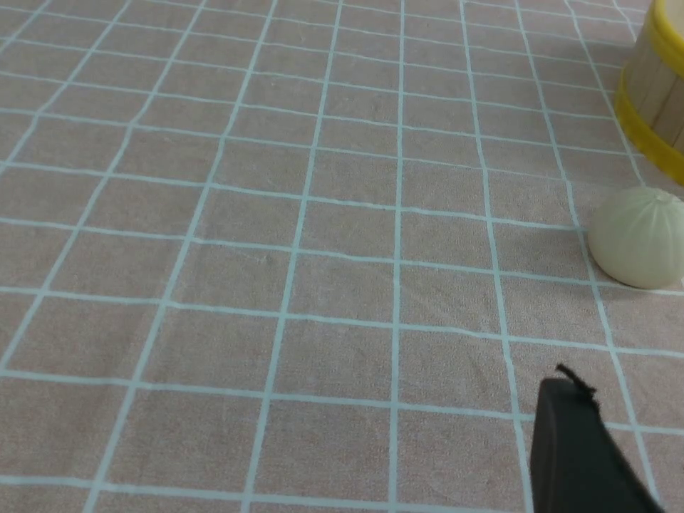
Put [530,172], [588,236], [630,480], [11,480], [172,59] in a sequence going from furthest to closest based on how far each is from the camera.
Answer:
[172,59] → [530,172] → [588,236] → [11,480] → [630,480]

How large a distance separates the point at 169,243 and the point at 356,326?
0.310 feet

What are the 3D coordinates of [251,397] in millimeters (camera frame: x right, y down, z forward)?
(-33, 52, 241)

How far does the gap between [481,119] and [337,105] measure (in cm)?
9.1

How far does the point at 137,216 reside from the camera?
0.308 metres

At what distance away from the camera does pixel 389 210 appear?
1.079 feet

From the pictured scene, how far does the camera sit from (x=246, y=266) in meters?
0.290

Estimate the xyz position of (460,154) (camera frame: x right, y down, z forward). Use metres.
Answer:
(0.069, -0.059, 0.371)

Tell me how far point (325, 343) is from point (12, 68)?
267mm

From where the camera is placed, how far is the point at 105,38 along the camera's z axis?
0.429 m

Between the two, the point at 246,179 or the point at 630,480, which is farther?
the point at 246,179

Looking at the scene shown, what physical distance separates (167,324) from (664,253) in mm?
220

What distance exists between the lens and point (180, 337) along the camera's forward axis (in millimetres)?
259

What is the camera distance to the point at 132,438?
0.226 metres

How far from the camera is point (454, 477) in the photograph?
0.224m

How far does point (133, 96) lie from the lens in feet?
1.257

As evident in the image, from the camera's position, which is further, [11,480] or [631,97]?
[631,97]

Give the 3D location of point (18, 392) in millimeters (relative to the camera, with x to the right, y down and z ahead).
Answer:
(-113, 48, 235)

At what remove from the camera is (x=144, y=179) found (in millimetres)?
328

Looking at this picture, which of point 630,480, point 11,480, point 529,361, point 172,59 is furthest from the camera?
point 172,59

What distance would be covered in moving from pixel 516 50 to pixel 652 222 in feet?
0.784

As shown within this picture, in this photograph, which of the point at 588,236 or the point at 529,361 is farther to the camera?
the point at 588,236

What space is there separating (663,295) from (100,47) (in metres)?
0.362
